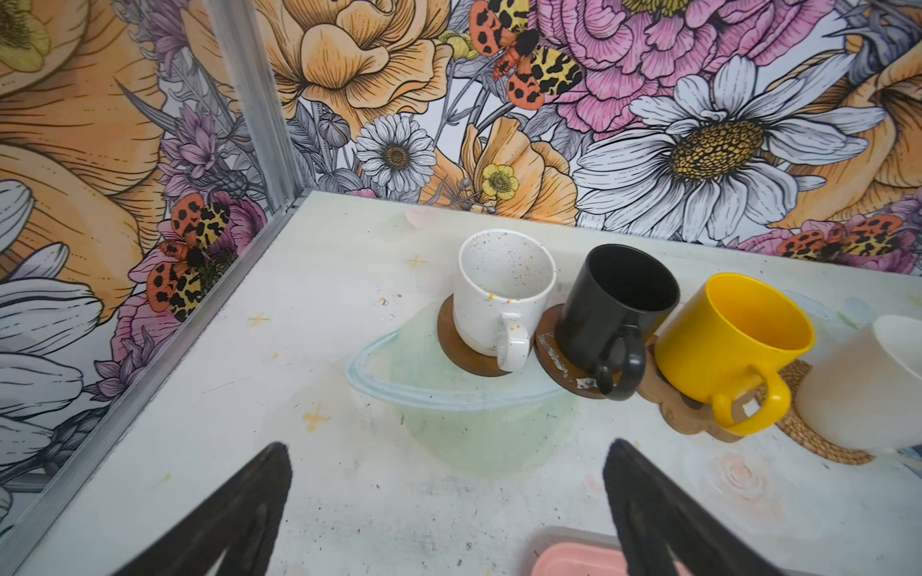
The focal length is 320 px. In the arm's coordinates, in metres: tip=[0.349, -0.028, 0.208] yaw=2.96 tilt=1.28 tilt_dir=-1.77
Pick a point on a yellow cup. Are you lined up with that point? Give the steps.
Yellow cup: at (760, 322)
Where the gripper would land if lowered straight down: (430, 570)
Offset right in the image ≈ 0.308 m
Offset up in the image ≈ 0.160 m
Image right, in the arm's axes = (cos(yaw), sin(yaw)) = (cos(2.96), sin(2.96)) = (-0.984, 0.181)
Image up, in the arm's axes = (-sin(yaw), cos(yaw)) = (-0.181, -0.984)
Move = offset right * image right + offset up * image up = 0.308 * (-0.984, 0.181) + 0.160 * (-0.181, -0.984) = (-0.332, -0.102) m
New position = tip + move = (0.349, -0.028) + (-0.332, -0.102) = (0.017, -0.130) m
Distance to move = sqrt((-0.332)^2 + (-0.102)^2) = 0.347 m
Lined up (within 0.02 m)? 0.347 >= 0.02, so no
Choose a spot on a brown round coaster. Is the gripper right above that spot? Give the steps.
Brown round coaster: at (475, 363)
Where the gripper would land if lowered straight down: (430, 570)
Offset right in the image ≈ 0.041 m
Offset up in the image ≈ 0.150 m
Image right, in the arm's axes = (cos(yaw), sin(yaw)) = (cos(2.96), sin(2.96)) = (-0.984, 0.181)
Image up, in the arm's axes = (-sin(yaw), cos(yaw)) = (-0.181, -0.984)
Move = offset right * image right + offset up * image up = 0.041 * (-0.984, 0.181) + 0.150 * (-0.181, -0.984) = (-0.067, -0.140) m
New position = tip + move = (0.349, -0.028) + (-0.067, -0.140) = (0.282, -0.168) m
Distance to move = sqrt((-0.067)^2 + (-0.140)^2) = 0.155 m
Lined up (within 0.02 m)? 0.155 >= 0.02, so no
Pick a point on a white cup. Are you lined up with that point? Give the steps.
White cup: at (507, 281)
Where the gripper would land if lowered straight down: (430, 570)
Offset right in the image ≈ 0.076 m
Offset up in the image ≈ 0.224 m
Image right, in the arm's axes = (cos(yaw), sin(yaw)) = (cos(2.96), sin(2.96)) = (-0.984, 0.181)
Image up, in the arm's axes = (-sin(yaw), cos(yaw)) = (-0.181, -0.984)
Move = offset right * image right + offset up * image up = 0.076 * (-0.984, 0.181) + 0.224 * (-0.181, -0.984) = (-0.115, -0.207) m
New position = tip + move = (0.349, -0.028) + (-0.115, -0.207) = (0.234, -0.235) m
Distance to move = sqrt((-0.115)^2 + (-0.207)^2) = 0.237 m
Lined up (within 0.02 m)? 0.237 >= 0.02, so no
